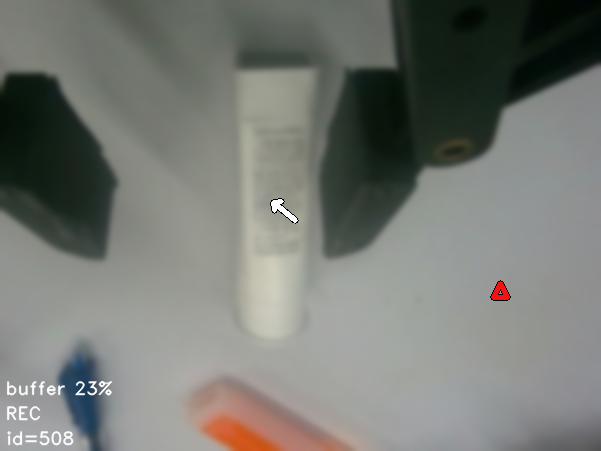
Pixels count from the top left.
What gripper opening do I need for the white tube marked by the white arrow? About 0.019 m
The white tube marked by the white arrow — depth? About 0.113 m
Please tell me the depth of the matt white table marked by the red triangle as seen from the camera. About 0.161 m
